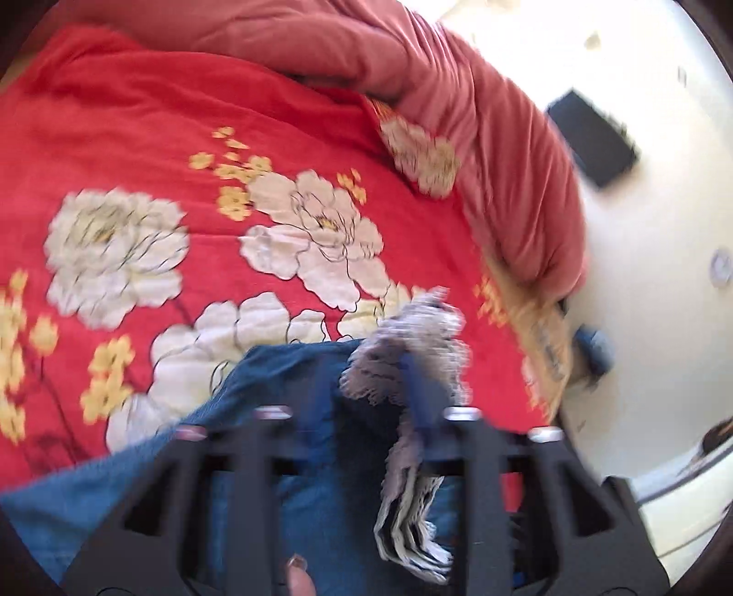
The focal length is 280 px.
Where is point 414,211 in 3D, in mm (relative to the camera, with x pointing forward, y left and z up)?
(404, -73, 121)

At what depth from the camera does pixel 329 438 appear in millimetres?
144

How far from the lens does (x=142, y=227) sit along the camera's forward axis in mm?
141

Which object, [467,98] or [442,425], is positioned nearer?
[442,425]

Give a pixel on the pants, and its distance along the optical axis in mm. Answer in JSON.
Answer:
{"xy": [311, 504], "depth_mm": 117}

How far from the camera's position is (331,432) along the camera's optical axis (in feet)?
0.48

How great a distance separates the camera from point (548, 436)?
0.200 feet

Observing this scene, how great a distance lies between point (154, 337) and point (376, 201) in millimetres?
307

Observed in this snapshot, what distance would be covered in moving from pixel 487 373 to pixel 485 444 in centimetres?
28.7

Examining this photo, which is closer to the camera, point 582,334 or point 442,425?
point 442,425

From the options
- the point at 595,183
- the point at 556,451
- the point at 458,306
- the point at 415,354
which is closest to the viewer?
the point at 556,451

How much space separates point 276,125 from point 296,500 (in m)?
0.37

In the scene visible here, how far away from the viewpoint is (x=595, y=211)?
4.646 ft

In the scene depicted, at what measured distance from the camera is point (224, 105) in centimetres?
23.9

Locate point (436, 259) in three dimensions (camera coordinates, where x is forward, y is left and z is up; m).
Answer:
(0.384, -0.099, 0.047)

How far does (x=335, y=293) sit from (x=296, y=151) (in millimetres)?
187

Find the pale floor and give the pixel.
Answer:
(651, 229)

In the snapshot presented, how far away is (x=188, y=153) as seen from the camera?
194mm

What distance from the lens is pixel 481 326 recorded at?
36.5cm
